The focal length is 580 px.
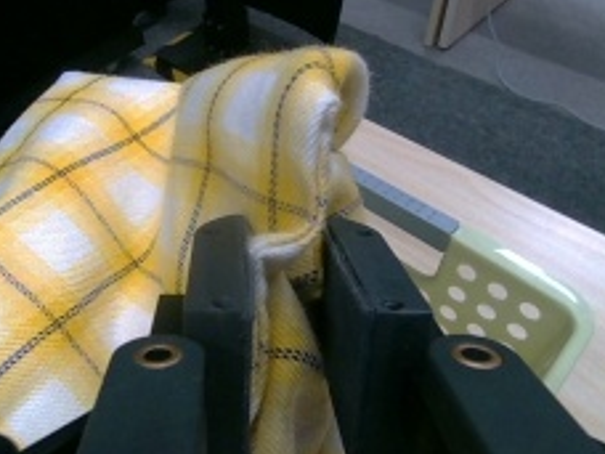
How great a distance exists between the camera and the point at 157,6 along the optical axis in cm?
146.0

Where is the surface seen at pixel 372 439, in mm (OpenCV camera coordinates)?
(9, 28, 78)

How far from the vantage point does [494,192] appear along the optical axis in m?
0.404

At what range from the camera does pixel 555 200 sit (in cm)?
136.8

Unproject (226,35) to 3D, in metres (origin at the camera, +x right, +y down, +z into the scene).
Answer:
(-0.203, -0.507, 1.514)

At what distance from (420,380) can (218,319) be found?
0.087ft

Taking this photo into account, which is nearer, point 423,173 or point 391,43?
point 423,173

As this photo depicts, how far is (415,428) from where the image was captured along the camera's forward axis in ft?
0.253

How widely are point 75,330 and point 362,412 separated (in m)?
0.060

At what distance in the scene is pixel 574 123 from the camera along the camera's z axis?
60.78 inches

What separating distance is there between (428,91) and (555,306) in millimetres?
1433

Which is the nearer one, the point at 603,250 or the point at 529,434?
the point at 529,434

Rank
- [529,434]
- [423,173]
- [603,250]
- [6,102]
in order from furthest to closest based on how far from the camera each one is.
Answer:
[6,102] > [423,173] > [603,250] > [529,434]

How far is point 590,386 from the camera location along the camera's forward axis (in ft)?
1.031

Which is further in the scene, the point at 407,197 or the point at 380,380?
the point at 407,197

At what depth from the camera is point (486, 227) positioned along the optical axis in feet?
1.257

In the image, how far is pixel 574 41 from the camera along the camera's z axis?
70.49 inches

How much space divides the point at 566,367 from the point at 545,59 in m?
1.689

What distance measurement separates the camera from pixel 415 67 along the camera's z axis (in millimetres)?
1676

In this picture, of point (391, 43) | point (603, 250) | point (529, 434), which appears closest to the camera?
point (529, 434)

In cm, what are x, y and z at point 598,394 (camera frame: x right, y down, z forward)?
(14.7, 8.4, 31.2)

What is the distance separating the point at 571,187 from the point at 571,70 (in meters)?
0.473

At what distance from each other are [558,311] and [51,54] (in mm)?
1307
